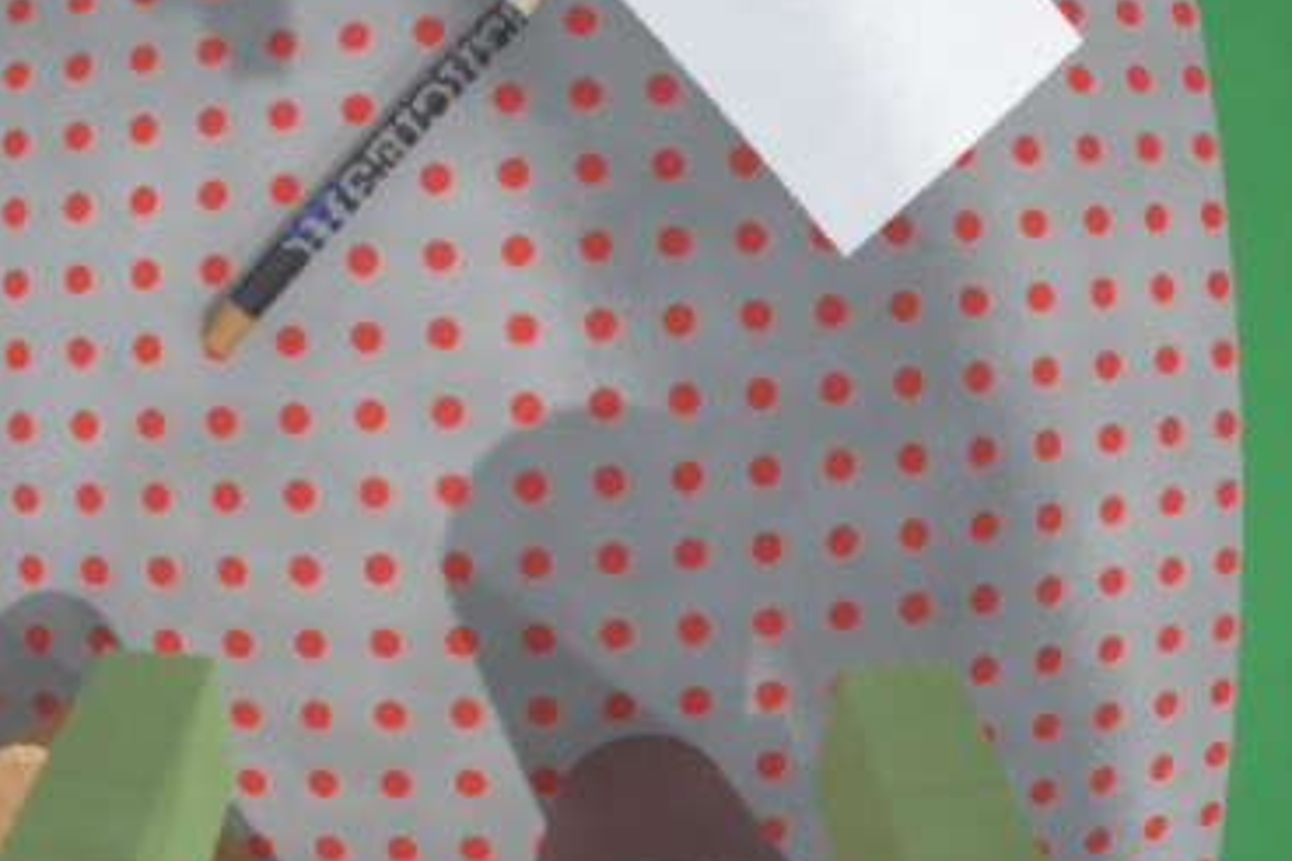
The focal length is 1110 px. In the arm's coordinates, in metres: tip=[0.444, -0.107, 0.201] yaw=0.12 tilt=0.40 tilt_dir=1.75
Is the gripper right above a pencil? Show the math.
Pencil: pixel (369, 166)
Where the gripper would land: (544, 527)
Offset right in the picture ≈ -0.043 m
Offset up in the picture ≈ 0.087 m
Picture right, in the arm's axes = (cos(yaw), sin(yaw)) = (cos(0.12), sin(0.12)) = (0.993, 0.120)
Picture up, in the arm's axes = (-sin(yaw), cos(yaw)) = (-0.120, 0.993)
Move = offset right * picture right + offset up * picture up = -0.043 * (0.993, 0.120) + 0.087 * (-0.120, 0.993) = (-0.053, 0.081) m
Goal = tip + move = (0.444, -0.107) + (-0.053, 0.081) = (0.391, -0.026) m
Distance to move = sqrt((-0.053)^2 + 0.081^2) = 0.097 m
Lined up (within 0.02 m)? 0.097 >= 0.02, so no
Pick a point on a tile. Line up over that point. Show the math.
Tile: pixel (845, 15)
Where the gripper would land: (544, 527)
Offset right in the picture ≈ 0.076 m
Offset up in the picture ≈ 0.129 m
Picture right, in the arm's axes = (cos(yaw), sin(yaw)) = (cos(0.12), sin(0.12)) = (0.993, 0.120)
Picture up, in the arm's axes = (-sin(yaw), cos(yaw)) = (-0.120, 0.993)
Move = offset right * picture right + offset up * picture up = 0.076 * (0.993, 0.120) + 0.129 * (-0.120, 0.993) = (0.060, 0.137) m
Goal = tip + move = (0.444, -0.107) + (0.060, 0.137) = (0.504, 0.030) m
Distance to move = sqrt(0.060^2 + 0.137^2) = 0.150 m
Lined up before the move (within 0.02 m)? 0.150 >= 0.02, so no
